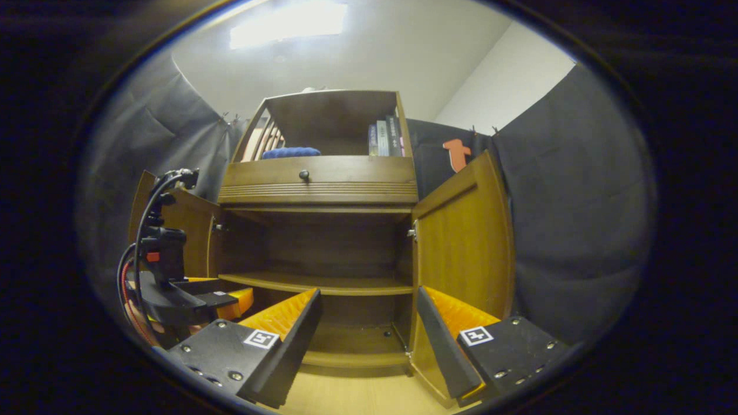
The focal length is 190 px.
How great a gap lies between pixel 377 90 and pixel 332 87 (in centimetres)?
169.2

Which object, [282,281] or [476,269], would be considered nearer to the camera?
[476,269]

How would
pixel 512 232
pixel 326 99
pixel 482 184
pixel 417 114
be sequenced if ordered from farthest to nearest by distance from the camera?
1. pixel 417 114
2. pixel 326 99
3. pixel 482 184
4. pixel 512 232

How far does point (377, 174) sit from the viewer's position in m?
0.48

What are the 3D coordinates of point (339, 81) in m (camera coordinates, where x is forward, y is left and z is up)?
(1.782, 0.350, 1.734)

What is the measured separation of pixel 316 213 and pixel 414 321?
1.305ft

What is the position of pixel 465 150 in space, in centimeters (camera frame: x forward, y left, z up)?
(103.8, -61.1, 41.2)

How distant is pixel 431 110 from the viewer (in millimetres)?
2275

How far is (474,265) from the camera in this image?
211mm

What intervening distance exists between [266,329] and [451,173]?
1.08 meters

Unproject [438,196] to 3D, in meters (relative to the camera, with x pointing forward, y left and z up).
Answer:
(0.324, -0.125, 0.023)

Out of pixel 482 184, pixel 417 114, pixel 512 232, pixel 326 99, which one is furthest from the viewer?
pixel 417 114

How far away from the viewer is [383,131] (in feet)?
2.22

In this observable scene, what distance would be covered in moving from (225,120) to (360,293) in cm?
137.3

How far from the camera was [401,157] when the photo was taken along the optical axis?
506 mm

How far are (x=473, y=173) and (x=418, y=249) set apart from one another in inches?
10.16

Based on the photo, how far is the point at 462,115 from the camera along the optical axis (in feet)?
5.61

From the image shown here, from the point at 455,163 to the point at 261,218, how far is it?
3.360ft

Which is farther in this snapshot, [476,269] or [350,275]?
[350,275]

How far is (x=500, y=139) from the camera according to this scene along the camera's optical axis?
1038 millimetres

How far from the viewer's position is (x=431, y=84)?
1.82 metres

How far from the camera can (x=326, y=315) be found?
69.6 centimetres

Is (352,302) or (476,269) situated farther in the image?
(352,302)
